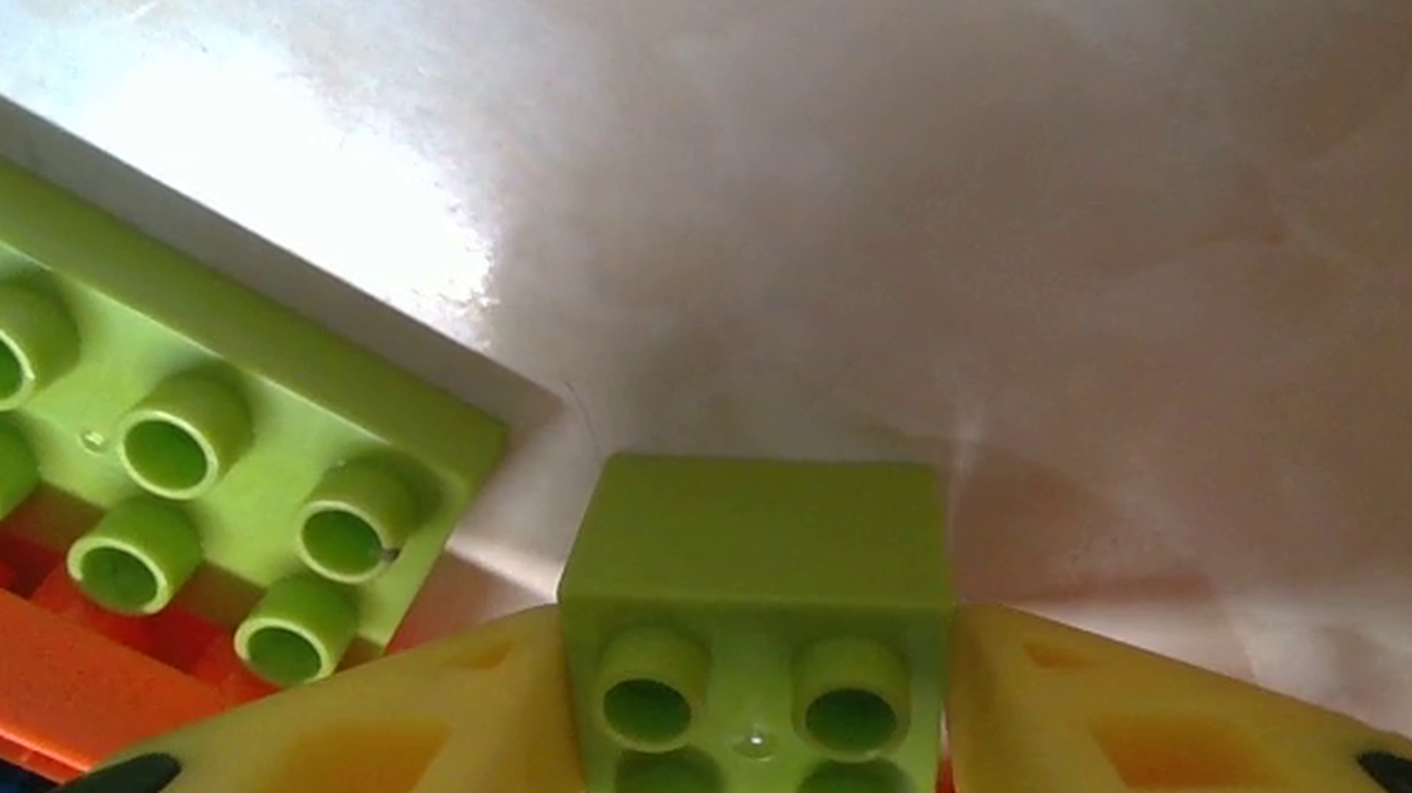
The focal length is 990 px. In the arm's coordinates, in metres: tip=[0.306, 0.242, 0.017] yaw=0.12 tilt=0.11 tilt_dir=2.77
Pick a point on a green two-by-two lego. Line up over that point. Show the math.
Green two-by-two lego: pixel (752, 547)
Where the gripper would land: (770, 653)
Offset right in the image ≈ -0.001 m
Offset up in the image ≈ 0.016 m
Image right, in the arm's axes = (cos(yaw), sin(yaw)) = (cos(0.12), sin(0.12)) = (0.993, 0.120)
Image up, in the arm's axes = (-sin(yaw), cos(yaw)) = (-0.120, 0.993)
Move = offset right × image right + offset up × image up = -0.001 × (0.993, 0.120) + 0.016 × (-0.120, 0.993) = (-0.003, 0.016) m
Target = tip + move = (0.306, 0.242) + (-0.003, 0.016) = (0.303, 0.258) m
Distance to move = √((-0.003)² + 0.016²) = 0.016 m
Already lined up (within 0.02 m)? 0.016 < 0.02, so yes
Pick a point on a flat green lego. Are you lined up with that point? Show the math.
Flat green lego: pixel (193, 425)
Where the gripper would land: (770, 653)
Offset right in the image ≈ -0.048 m
Offset up in the image ≈ 0.027 m
Image right, in the arm's axes = (cos(yaw), sin(yaw)) = (cos(0.12), sin(0.12)) = (0.993, 0.120)
Image up, in the arm's axes = (-sin(yaw), cos(yaw)) = (-0.120, 0.993)
Move = offset right × image right + offset up × image up = -0.048 × (0.993, 0.120) + 0.027 × (-0.120, 0.993) = (-0.051, 0.021) m
Target = tip + move = (0.306, 0.242) + (-0.051, 0.021) = (0.255, 0.263) m
Distance to move = √((-0.051)² + 0.021²) = 0.055 m
Lined up (within 0.02 m)? 0.055 ≥ 0.02, so no
